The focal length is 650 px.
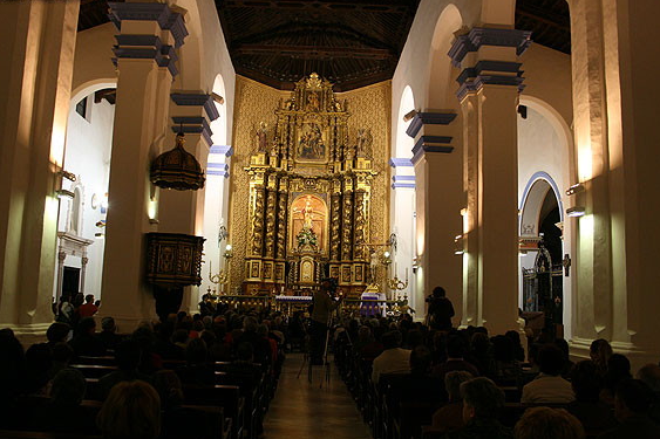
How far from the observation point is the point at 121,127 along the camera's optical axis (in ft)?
28.9

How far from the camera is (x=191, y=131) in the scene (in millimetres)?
12498

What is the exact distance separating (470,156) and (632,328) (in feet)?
15.6

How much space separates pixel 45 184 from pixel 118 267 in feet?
7.95

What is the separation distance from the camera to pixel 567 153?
48.1 feet

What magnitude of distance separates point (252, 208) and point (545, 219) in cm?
926

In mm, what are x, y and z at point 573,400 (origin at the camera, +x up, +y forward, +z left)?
(-1043, 3745, -1399)

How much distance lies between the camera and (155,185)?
9202 millimetres

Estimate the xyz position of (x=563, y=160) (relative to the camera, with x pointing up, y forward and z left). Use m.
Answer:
(1.36, 15.10, -5.41)

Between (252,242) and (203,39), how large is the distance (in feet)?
28.6

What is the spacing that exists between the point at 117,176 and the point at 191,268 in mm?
1691

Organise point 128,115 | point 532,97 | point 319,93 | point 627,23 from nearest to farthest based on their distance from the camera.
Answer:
point 627,23 → point 128,115 → point 532,97 → point 319,93

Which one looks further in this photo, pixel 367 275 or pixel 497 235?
pixel 367 275

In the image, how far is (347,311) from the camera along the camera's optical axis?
17305 mm

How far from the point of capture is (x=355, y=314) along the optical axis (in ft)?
56.1

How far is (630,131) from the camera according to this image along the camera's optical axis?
18.7 ft

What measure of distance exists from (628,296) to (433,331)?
281cm

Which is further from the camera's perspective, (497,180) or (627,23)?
(497,180)

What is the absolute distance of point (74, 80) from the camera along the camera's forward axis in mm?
14456

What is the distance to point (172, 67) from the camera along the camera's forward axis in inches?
377

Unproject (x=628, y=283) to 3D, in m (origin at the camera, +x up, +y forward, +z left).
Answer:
(-0.55, 5.54, -2.54)

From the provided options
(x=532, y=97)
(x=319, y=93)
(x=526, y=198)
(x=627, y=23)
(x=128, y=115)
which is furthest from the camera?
(x=319, y=93)
